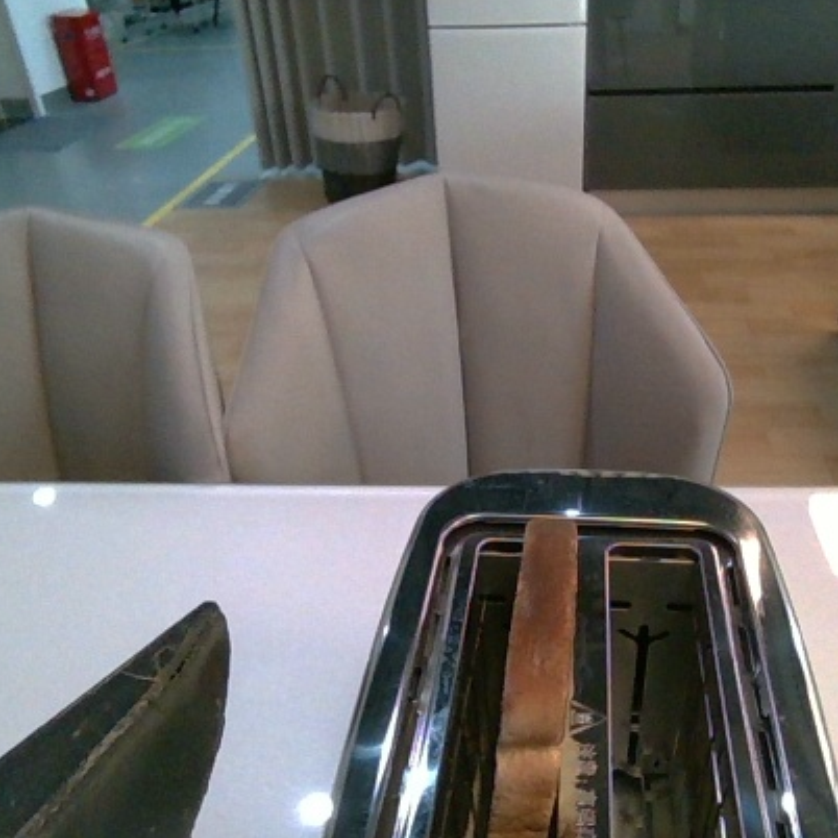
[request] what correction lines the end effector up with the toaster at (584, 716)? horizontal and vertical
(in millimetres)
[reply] Right 19 mm / down 139 mm
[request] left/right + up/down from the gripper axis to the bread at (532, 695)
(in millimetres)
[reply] Right 1 mm / down 111 mm
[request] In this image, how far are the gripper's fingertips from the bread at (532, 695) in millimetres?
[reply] Approximately 147 mm
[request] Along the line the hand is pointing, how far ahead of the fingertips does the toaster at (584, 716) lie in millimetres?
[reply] Approximately 114 mm
